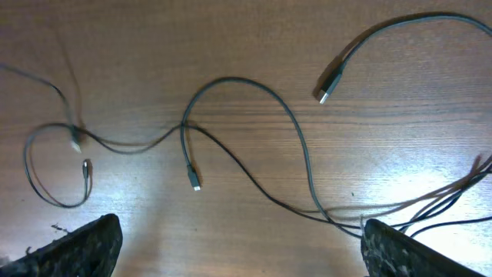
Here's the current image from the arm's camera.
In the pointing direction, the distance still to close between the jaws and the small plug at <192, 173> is 23 cm.
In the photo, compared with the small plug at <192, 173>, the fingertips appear lower.
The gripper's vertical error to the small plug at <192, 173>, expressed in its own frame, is 12 cm down.
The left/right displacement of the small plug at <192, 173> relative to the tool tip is 7 cm left.
